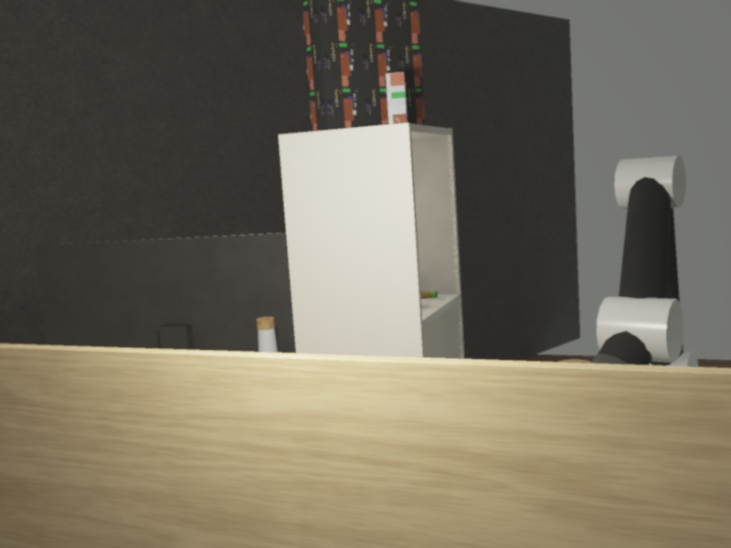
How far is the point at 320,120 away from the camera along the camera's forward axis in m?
1.244

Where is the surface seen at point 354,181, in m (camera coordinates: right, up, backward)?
(-0.017, 0.140, -1.176)

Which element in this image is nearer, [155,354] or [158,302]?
[155,354]

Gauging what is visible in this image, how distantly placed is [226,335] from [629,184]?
767 mm

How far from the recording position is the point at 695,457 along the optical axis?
68.1 centimetres

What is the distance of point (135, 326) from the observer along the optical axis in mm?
1480

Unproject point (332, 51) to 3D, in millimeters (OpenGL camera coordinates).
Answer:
(-52, 350, -1223)

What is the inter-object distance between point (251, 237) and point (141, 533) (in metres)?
0.593

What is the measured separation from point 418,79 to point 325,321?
1.440 ft

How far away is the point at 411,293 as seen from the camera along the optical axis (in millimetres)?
1170

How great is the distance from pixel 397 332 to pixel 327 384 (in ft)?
1.249

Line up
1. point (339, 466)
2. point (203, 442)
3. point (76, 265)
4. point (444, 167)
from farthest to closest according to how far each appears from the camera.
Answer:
point (76, 265) > point (444, 167) > point (203, 442) > point (339, 466)

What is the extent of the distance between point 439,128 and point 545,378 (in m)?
0.666

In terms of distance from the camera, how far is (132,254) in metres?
1.460

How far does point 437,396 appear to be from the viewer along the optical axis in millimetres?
770

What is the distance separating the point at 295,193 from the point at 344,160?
9.7 centimetres

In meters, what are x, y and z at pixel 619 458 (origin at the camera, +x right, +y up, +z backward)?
(0.231, -0.168, -0.708)

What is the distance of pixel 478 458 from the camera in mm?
762

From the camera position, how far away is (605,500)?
71.8 cm

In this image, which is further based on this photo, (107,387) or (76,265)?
(76,265)

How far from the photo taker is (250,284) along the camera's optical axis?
141.0 centimetres

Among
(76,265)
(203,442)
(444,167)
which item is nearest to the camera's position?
(203,442)

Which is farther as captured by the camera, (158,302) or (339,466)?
(158,302)
